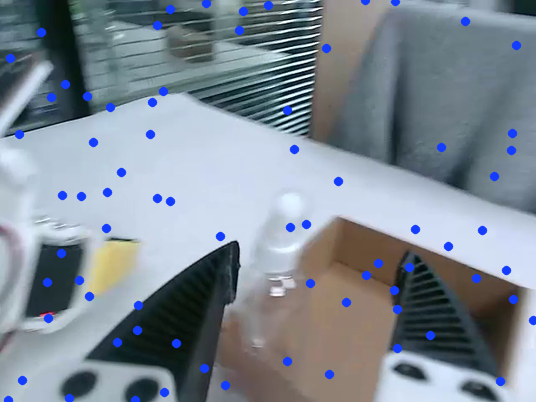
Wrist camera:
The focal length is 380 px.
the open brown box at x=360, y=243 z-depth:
13.6 inches
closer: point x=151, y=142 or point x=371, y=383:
point x=371, y=383
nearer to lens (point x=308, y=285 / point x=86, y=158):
point x=308, y=285
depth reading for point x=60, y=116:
28.2 inches
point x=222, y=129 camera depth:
26.7 inches
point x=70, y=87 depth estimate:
27.7 inches
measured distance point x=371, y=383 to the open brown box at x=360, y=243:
4.8 inches
